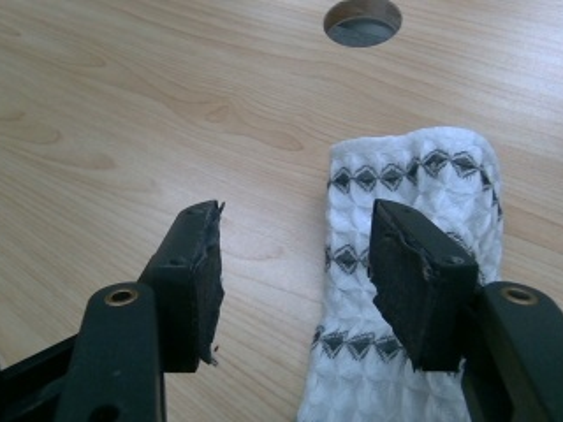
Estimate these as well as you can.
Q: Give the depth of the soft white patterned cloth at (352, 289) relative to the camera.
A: From the viewpoint of this photo, the soft white patterned cloth at (352, 289) is 155 millimeters away.
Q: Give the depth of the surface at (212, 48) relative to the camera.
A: From the viewpoint of this photo, the surface at (212, 48) is 257 millimeters away.
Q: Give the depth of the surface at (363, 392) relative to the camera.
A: From the viewpoint of this photo, the surface at (363, 392) is 136 millimeters away.
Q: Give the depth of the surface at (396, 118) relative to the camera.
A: From the viewpoint of this photo, the surface at (396, 118) is 210 millimeters away.
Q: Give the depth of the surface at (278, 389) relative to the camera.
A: From the viewpoint of this photo, the surface at (278, 389) is 157 millimeters away.
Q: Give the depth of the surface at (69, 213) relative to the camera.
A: From the viewpoint of this photo, the surface at (69, 213) is 211 millimeters away.
